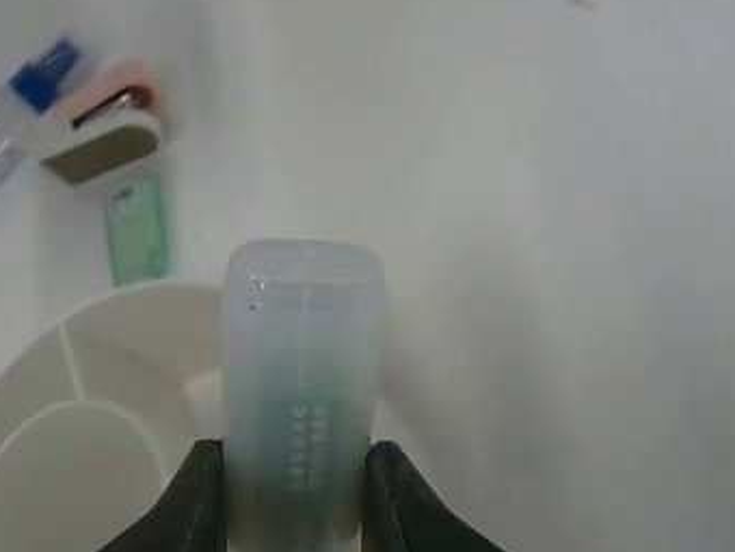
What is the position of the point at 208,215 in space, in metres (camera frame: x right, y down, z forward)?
(-0.071, -0.027, 0.379)

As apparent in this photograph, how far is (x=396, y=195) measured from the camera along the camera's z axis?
0.346 meters

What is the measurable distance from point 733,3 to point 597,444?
0.172m

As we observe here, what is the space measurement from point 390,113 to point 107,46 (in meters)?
0.178

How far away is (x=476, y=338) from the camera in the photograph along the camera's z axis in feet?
1.016

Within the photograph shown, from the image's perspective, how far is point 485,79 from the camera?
354 mm

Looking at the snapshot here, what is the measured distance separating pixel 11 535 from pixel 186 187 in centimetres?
20.4

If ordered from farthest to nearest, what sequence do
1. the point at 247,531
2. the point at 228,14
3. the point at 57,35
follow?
the point at 57,35 > the point at 228,14 > the point at 247,531

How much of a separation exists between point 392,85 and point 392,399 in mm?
139

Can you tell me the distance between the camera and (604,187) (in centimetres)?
31.6

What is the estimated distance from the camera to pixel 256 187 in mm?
375

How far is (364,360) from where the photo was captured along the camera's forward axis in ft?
0.425

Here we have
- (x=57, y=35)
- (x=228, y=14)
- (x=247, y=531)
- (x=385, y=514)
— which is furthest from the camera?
(x=57, y=35)

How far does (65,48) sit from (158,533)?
0.385m

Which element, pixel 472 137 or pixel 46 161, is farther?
pixel 46 161

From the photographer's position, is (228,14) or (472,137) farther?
(228,14)

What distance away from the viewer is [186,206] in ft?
1.262

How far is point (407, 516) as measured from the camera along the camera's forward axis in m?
0.105

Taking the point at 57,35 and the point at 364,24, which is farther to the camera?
the point at 57,35

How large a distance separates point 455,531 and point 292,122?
30.2 centimetres

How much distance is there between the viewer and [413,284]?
0.328 m

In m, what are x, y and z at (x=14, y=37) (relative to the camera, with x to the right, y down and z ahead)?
(-0.203, -0.136, 0.484)

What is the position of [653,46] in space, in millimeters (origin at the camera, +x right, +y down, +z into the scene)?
(107, -85, 332)
